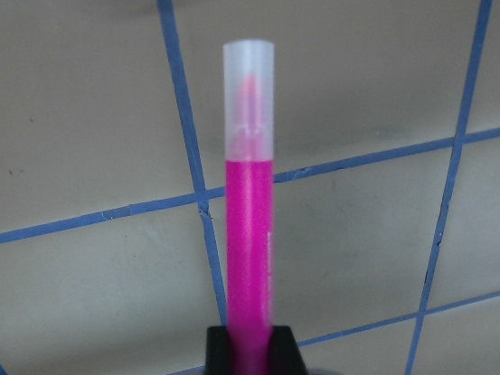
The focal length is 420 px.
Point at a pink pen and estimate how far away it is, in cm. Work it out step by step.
Position in the image: (249, 59)
Endpoints: (227, 229), (271, 229)
Span in the image = 271 − 227 = 44 px
Actual span ≈ 1.5 cm
Depth = focal length × actual span / span in the image = 420 × 1.5 / 44 = 14.3 cm
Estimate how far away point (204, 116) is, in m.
0.32
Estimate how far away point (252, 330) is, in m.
0.14
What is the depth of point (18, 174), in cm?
32.2
